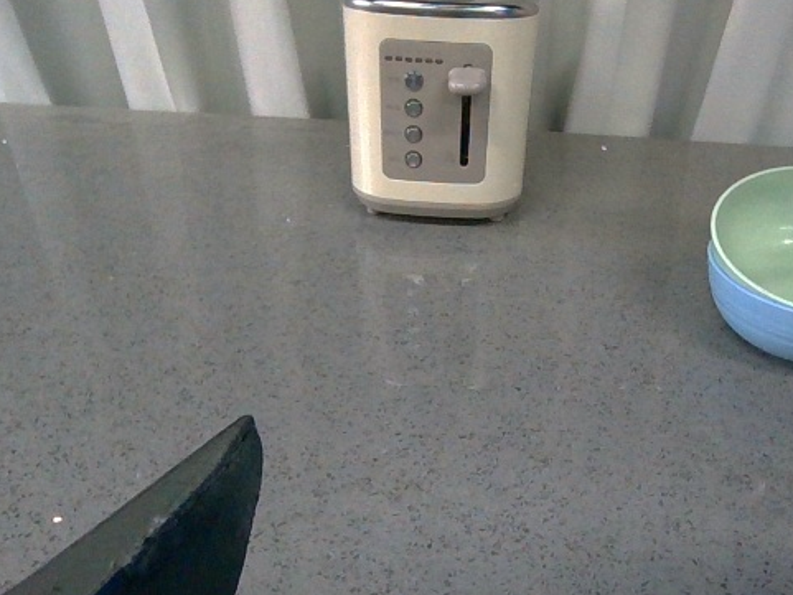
[INFO] finger-to-green bowl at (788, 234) gap: 43.8 cm
